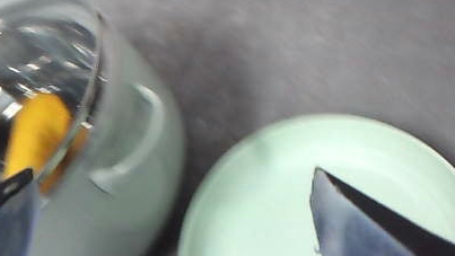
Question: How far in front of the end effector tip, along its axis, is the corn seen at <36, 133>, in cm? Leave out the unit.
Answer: 27.3

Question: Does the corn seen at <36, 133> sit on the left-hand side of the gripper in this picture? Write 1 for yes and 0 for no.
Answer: 1

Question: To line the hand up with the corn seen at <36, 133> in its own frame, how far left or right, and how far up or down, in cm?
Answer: left: 11.7 / down: 12.5

